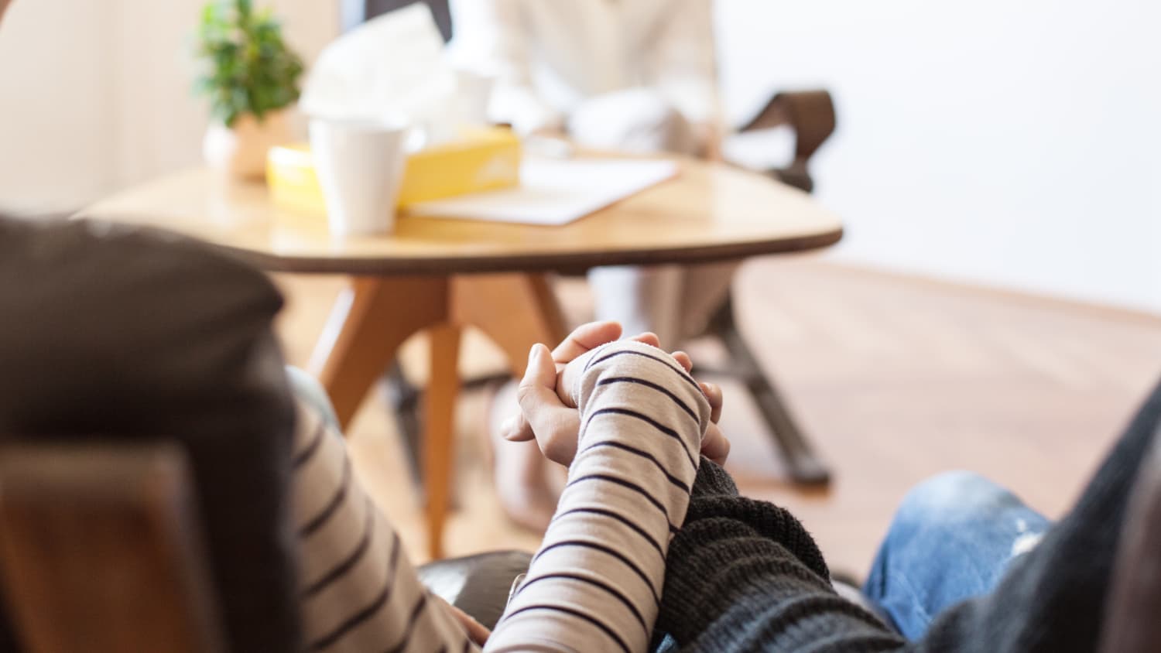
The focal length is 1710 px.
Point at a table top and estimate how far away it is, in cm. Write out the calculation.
Location: (482, 246)
Opposite edges: (81, 211), (842, 229)
Size in the image = sqrt((842 - 81)^2 + (229 - 211)^2) = 761 px
Physical size ≈ 61.2 cm
Distance = focal length * physical size / size in the image = 1710 * 61.2 / 761 = 137.5 cm
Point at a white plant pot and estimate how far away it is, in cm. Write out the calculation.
Location: (245, 143)
Opposite edges: (206, 159), (287, 127)
Size in the image = sqrt((287 - 206)^2 + (159 - 127)^2) = 87 px
Physical size ≈ 8.1 cm
Distance = focal length * physical size / size in the image = 1710 * 8.1 / 87 = 159.2 cm
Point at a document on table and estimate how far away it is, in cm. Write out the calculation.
Location: (553, 190)
Opposite edges: (409, 213), (676, 169)
Size in the image = sqrt((676 - 409)^2 + (213 - 169)^2) = 271 px
Physical size ≈ 23.7 cm
Distance = focal length * physical size / size in the image = 1710 * 23.7 / 271 = 149.5 cm
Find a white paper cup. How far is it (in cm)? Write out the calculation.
Location: (359, 172)
Opposite edges: (352, 121), (367, 232)
Size in the image = sqrt((367 - 352)^2 + (232 - 121)^2) = 112 px
Physical size ≈ 8.8 cm
Distance = focal length * physical size / size in the image = 1710 * 8.8 / 112 = 134.4 cm
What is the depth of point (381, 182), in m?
1.344
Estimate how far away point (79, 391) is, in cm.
72.5
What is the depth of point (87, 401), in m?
0.726
